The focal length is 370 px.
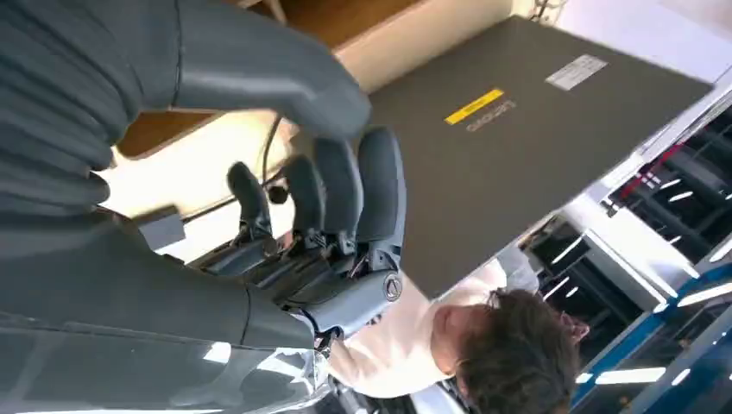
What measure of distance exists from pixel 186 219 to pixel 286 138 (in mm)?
152

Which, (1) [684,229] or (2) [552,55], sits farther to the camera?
(1) [684,229]

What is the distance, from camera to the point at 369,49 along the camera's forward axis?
1.333ft

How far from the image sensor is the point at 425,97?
43.5cm

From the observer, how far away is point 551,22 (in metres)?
0.56

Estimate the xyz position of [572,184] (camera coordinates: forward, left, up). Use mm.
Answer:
(322, -178, 22)

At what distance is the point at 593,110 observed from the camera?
0.37 metres

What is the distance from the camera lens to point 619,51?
1.384 feet

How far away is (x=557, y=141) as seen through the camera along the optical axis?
0.35m

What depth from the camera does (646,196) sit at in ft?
16.75

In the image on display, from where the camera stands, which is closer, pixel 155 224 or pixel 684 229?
pixel 155 224

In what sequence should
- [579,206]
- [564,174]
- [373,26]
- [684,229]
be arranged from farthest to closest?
[684,229] > [579,206] > [564,174] > [373,26]

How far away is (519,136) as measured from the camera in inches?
14.52

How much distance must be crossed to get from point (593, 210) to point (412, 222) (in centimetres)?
294.0

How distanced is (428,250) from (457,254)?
0.076 ft

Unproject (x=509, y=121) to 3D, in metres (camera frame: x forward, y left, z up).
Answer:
(0.385, -0.148, 0.092)

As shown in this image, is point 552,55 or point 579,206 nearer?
point 552,55

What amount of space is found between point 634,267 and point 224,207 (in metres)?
5.85

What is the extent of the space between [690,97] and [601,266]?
561.5 centimetres

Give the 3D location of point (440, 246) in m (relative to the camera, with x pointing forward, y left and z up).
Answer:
(0.309, -0.061, -0.030)

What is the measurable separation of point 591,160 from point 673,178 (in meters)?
6.13

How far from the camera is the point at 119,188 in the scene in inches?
13.66

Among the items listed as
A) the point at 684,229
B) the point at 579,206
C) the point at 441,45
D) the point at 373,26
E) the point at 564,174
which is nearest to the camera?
the point at 373,26
